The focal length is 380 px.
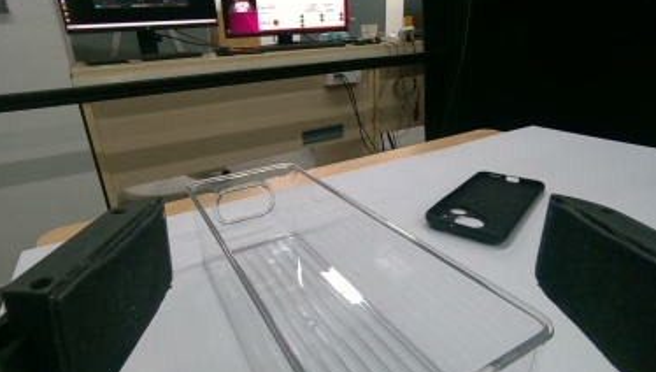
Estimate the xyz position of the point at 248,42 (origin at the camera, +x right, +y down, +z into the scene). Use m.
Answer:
(-0.406, -0.725, 1.908)

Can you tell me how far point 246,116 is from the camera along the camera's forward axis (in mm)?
1533

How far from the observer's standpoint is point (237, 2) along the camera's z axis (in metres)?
1.730

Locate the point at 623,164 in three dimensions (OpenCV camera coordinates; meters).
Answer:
(0.397, -0.030, 0.525)

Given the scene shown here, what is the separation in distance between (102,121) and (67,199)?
0.289 m

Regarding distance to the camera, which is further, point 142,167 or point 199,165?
point 199,165

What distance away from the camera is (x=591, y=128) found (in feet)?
4.173

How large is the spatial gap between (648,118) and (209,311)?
1.349 m

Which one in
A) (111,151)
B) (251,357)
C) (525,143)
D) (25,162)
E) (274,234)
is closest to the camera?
(251,357)

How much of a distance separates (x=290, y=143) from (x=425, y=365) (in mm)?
1497

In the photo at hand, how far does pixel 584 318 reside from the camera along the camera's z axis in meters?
0.082

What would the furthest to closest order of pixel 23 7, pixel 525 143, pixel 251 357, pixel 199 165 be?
pixel 199 165 → pixel 23 7 → pixel 525 143 → pixel 251 357

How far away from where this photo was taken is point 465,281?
18.9 cm

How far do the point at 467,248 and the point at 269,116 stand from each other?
1.340m

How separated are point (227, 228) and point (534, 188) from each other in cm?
34.9

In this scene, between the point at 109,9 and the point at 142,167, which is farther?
the point at 109,9

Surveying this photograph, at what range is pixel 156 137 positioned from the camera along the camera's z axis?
54.32 inches

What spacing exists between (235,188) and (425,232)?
0.612 feet

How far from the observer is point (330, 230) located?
0.316 m

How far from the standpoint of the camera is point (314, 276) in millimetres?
310

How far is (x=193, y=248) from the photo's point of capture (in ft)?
1.192

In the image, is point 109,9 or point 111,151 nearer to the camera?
point 111,151

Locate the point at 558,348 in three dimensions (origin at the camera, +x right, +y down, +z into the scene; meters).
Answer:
(0.139, 0.098, 0.234)
